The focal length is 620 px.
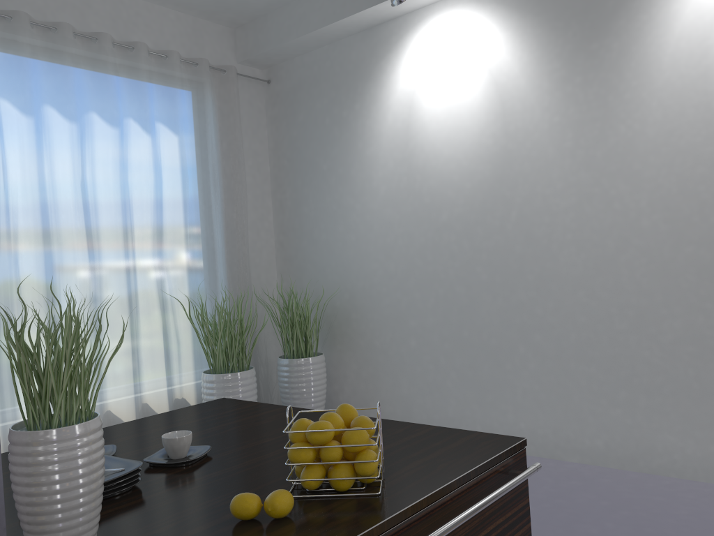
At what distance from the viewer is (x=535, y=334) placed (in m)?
4.08

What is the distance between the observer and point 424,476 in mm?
1383

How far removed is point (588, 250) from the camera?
12.6 feet

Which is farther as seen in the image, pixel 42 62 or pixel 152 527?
pixel 42 62

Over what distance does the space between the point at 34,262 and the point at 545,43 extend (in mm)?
3553

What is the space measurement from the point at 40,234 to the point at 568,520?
140 inches

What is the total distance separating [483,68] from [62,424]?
384 cm

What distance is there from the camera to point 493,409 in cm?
430

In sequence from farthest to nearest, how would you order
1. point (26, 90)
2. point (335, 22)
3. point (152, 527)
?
point (335, 22) → point (26, 90) → point (152, 527)

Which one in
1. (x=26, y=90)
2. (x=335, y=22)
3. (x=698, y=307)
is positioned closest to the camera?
(x=698, y=307)

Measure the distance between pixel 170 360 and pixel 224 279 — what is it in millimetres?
805

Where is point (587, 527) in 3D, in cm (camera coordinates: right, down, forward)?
(112, 126, 300)

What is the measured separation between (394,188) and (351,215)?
19.0 inches

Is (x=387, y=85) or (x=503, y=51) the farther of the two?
(x=387, y=85)

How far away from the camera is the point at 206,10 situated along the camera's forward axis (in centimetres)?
503

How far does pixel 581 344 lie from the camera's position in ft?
12.7

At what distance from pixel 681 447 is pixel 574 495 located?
709 millimetres

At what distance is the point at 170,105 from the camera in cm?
481

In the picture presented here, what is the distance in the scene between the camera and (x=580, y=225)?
3.86m

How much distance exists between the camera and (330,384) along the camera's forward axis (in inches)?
208

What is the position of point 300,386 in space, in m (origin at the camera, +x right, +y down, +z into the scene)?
(-0.45, 0.93, 4.85)

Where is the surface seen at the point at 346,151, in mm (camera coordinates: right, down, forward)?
(-83, -951, 5063)

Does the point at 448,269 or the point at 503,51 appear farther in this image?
the point at 448,269
